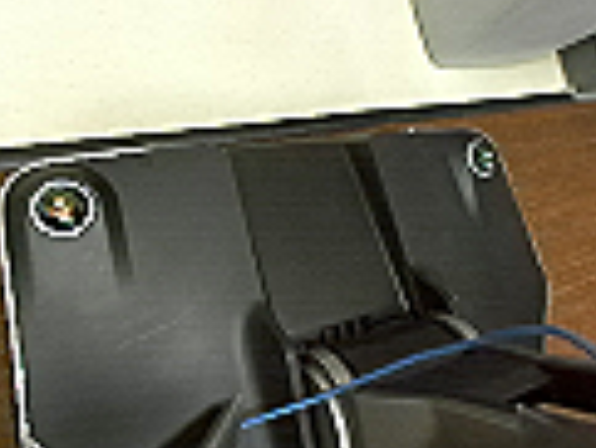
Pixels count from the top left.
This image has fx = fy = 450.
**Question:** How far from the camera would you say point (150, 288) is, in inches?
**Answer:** About 17.1 in.

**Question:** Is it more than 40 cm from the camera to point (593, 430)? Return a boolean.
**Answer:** False

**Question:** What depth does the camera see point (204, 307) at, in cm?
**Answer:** About 44.5 cm.

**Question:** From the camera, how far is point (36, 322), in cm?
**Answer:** About 39.7 cm.

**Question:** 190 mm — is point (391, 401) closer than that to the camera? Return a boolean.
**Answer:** False

